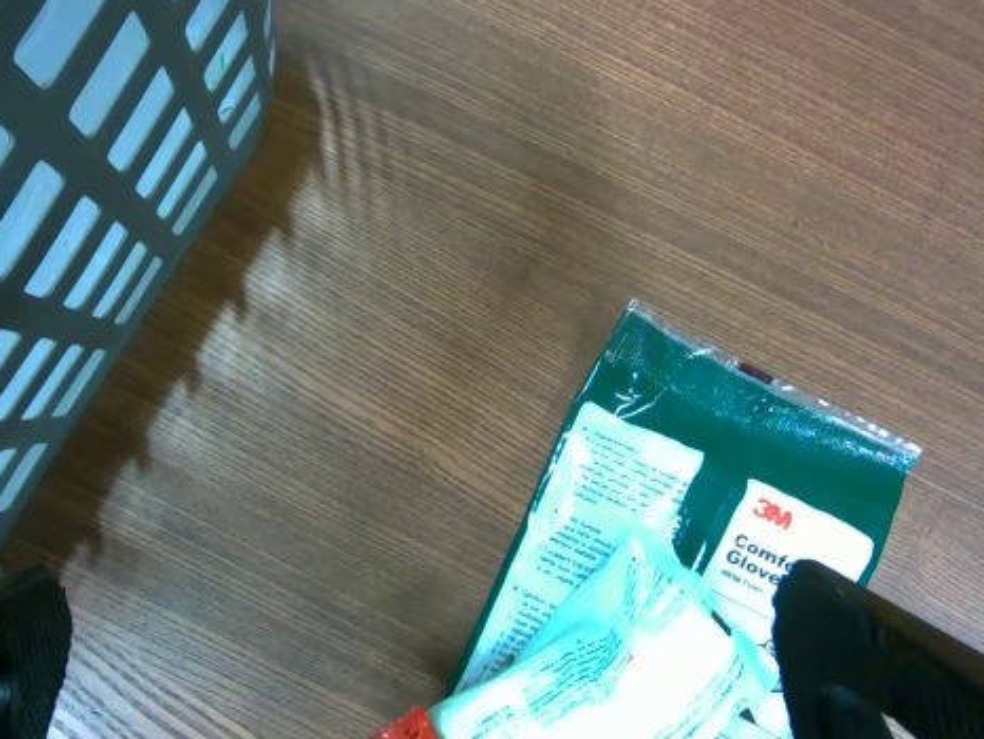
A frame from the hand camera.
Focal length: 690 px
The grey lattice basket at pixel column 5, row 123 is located 11 centimetres from the end effector's fingertips.
